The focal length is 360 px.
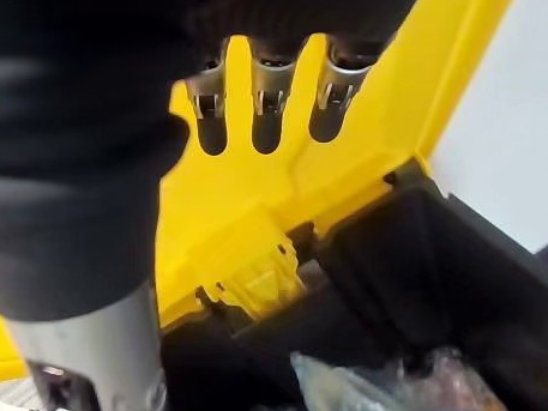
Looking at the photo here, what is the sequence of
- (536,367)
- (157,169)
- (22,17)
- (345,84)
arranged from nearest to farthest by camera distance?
(22,17)
(157,169)
(345,84)
(536,367)

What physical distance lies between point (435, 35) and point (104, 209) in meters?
0.229

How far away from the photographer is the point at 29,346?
0.226 feet

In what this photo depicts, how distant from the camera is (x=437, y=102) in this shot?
0.868 feet

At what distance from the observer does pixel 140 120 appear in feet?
0.182

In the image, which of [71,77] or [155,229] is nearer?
[71,77]

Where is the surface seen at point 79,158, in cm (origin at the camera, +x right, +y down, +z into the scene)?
(-2.9, -0.7, 5.1)

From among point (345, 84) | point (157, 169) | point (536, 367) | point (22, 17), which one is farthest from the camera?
point (536, 367)

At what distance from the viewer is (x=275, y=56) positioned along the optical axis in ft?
0.356

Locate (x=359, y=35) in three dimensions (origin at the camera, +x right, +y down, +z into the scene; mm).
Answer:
(18, -37, 84)

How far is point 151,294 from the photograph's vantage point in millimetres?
79

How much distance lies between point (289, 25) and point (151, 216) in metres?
0.046

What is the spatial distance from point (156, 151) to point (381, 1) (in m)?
0.054

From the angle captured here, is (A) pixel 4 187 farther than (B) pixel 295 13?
No

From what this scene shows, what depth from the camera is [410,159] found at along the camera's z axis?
0.984 feet

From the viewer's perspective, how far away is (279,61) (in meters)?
0.120

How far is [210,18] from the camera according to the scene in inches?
2.41

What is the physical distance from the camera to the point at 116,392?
8.7cm

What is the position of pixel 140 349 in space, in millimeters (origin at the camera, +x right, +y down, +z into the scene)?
(-32, 35, 82)

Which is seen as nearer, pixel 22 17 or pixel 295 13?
pixel 22 17

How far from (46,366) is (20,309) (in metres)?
0.022

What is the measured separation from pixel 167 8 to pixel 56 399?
0.088m

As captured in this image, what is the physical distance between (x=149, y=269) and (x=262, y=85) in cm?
9.3
